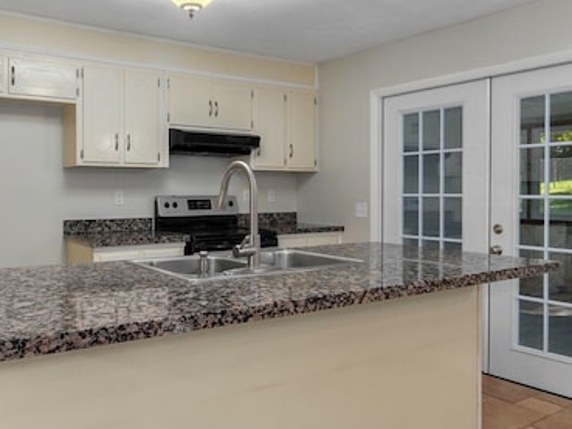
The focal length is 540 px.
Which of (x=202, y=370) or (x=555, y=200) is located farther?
(x=555, y=200)

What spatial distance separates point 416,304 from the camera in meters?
2.20

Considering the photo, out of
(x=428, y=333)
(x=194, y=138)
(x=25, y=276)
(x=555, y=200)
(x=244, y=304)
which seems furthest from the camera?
(x=194, y=138)

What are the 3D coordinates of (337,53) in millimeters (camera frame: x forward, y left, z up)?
(4513, -410, 1337)

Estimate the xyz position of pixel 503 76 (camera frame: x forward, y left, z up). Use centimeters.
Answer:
(361, -138, 89)

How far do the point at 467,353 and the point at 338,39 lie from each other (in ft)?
8.49

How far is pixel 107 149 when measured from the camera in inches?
146

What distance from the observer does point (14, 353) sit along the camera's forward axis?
3.51 ft

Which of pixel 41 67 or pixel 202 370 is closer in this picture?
pixel 202 370

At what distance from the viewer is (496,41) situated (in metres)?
3.59

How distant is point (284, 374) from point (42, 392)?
0.77m

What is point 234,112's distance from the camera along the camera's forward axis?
435cm

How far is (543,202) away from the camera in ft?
11.3

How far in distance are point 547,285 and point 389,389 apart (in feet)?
5.96

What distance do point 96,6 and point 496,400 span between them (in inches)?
132

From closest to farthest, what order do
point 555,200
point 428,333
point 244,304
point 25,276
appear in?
point 244,304 → point 25,276 → point 428,333 → point 555,200

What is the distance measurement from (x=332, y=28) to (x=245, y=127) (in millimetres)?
1058

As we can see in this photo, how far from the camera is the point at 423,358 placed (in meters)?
2.24

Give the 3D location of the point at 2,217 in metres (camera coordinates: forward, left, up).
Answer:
(3.53, 1.94, -0.02)

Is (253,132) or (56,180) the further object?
(253,132)

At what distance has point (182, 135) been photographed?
13.0 ft

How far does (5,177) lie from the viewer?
3531 millimetres

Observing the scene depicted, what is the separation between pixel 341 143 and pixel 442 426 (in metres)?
2.76
